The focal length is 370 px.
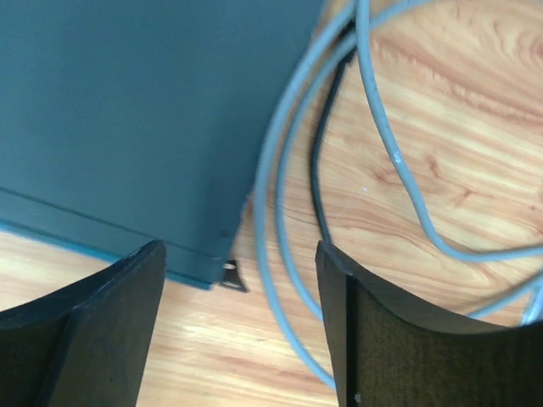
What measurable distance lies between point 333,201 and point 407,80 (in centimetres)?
10.0

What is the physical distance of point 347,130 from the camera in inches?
10.14

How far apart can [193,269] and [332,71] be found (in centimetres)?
15.7

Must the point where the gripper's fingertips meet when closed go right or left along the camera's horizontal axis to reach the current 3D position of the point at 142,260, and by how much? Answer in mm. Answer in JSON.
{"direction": "left", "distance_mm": 29}

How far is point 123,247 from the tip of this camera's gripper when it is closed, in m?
0.078

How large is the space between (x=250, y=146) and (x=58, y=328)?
14.5cm

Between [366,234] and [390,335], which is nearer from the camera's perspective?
[390,335]

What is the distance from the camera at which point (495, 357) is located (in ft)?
0.148

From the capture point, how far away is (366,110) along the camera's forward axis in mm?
259

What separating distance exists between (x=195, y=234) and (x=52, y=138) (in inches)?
3.39

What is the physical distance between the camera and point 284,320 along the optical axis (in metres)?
0.265

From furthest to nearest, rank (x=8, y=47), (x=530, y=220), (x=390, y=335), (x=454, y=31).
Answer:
(x=530, y=220) > (x=454, y=31) > (x=8, y=47) > (x=390, y=335)

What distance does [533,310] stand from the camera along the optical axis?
331mm

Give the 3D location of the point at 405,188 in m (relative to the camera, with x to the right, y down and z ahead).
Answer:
(0.100, -0.011, 0.277)

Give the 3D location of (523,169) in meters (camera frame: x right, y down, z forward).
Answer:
(0.204, -0.028, 0.302)

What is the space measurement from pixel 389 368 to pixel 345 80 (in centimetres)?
21.7

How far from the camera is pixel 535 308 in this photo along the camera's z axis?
1.088 ft

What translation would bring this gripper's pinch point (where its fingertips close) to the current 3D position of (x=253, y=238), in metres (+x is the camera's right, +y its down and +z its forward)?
(0.000, 0.006, 0.104)

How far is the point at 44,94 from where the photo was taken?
16.9 centimetres

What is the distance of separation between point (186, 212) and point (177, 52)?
0.269 feet

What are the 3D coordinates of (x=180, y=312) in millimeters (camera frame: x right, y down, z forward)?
(-63, 75, 250)

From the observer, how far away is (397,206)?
278 millimetres

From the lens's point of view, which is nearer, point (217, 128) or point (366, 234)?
point (217, 128)

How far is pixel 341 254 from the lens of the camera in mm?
127

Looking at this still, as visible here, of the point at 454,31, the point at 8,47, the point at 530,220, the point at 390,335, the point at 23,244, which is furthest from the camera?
the point at 530,220

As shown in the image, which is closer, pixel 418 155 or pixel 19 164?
pixel 19 164

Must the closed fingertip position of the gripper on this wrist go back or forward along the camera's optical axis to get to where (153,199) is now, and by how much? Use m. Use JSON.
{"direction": "forward", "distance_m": 0.042}
